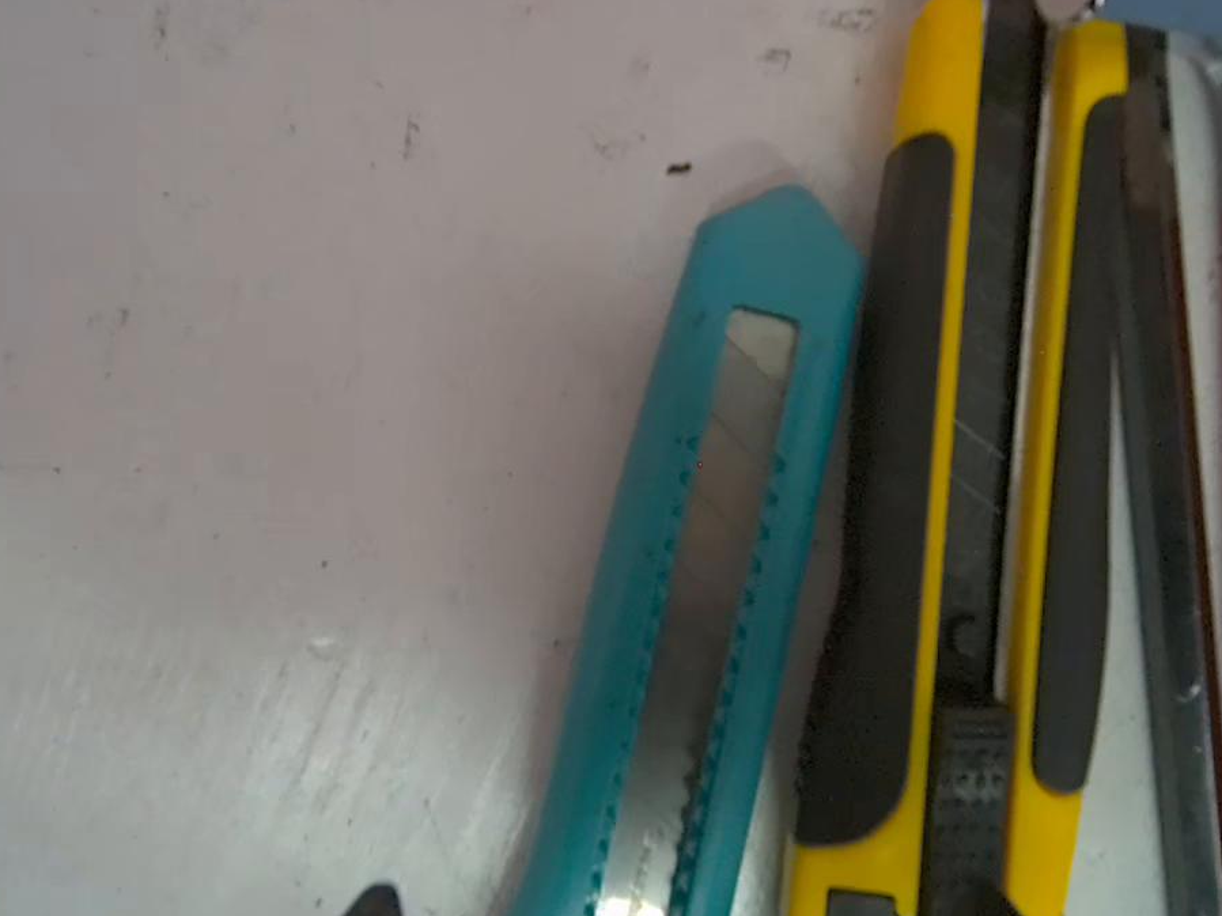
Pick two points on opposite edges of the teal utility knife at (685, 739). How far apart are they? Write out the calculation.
Real size ~ 2.8 cm
Edges: (563, 708), (765, 760)
Size in the image = sqrt((765 - 563)**2 + (760 - 708)**2) = 209 px
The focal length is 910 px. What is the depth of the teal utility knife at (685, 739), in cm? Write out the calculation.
Depth = focal length * real size / size in the image = 910 * 2.8 / 209 = 12.2 cm
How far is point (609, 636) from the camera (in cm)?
12.5
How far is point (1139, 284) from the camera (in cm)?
13.0
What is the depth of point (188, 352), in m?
0.13
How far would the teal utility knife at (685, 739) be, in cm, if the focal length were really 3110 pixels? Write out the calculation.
Depth = focal length * real size / size in the image = 3110 * 2.8 / 209 = 41.7 cm
